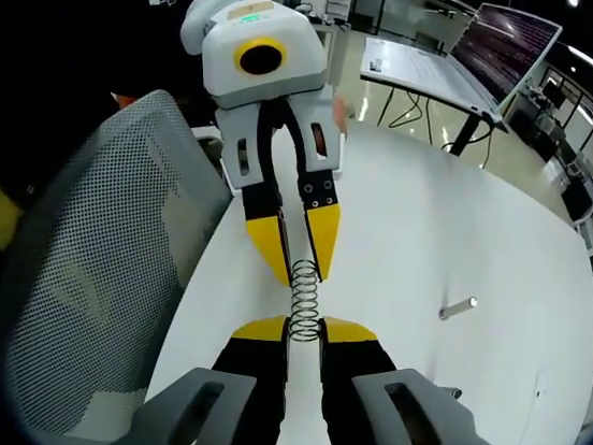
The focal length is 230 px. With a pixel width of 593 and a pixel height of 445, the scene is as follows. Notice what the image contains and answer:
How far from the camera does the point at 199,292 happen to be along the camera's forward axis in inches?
8.87

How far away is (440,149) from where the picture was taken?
1.324 ft

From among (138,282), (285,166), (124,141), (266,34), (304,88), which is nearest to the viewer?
(266,34)

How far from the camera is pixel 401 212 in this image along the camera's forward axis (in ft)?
0.99

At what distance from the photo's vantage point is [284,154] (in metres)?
0.35

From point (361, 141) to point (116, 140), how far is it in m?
0.38

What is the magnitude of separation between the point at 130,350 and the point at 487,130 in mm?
4084

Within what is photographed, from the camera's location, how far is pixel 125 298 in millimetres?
176

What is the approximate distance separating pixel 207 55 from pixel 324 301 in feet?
0.77

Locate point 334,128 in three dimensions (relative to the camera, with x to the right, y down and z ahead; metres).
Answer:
(0.025, -0.062, 0.140)

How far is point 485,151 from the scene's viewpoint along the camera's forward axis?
196.6 cm

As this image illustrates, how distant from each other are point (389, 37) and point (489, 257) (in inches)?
232.15

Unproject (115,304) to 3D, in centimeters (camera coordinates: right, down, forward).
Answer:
(-18.3, 8.3, 16.4)

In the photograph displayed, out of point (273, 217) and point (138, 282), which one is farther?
point (138, 282)

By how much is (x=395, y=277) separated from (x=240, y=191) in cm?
20.4

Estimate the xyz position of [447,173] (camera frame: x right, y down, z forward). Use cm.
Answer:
(29.0, -9.3, 36.1)

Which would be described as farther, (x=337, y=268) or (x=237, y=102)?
(x=337, y=268)

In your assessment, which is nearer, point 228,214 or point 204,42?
point 204,42

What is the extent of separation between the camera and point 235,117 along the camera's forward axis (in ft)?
0.47

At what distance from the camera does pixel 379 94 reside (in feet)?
7.57

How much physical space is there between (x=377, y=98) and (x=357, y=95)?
0.25 m

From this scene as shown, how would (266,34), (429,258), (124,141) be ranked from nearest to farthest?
(266,34) < (124,141) < (429,258)

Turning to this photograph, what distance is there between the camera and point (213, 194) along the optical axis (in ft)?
0.92
